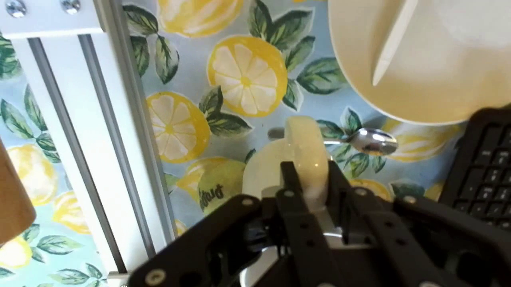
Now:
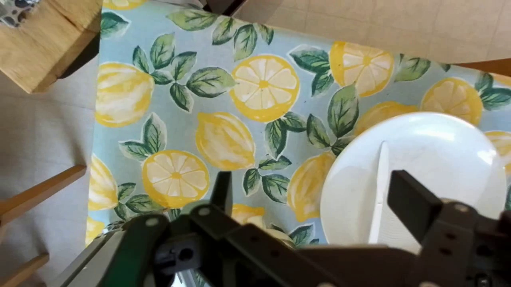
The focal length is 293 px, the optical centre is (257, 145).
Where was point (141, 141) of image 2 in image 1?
out of view
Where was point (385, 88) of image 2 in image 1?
out of view
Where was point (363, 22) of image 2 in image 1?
out of view
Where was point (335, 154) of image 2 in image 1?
out of view
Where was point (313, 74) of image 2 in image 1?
out of view
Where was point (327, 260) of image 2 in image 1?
on the gripper
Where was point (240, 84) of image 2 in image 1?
out of view
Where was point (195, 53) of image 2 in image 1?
out of view
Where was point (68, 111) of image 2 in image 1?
out of view
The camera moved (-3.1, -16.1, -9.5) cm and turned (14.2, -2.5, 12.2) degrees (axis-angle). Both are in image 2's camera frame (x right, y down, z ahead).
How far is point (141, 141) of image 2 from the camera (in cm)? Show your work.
Same point in image 1: out of view, so can't triangulate
Estimated depth ≈ 34.2 cm
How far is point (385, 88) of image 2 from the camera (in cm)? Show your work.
Same point in image 1: out of view, so can't triangulate
Estimated depth ≈ 33.6 cm
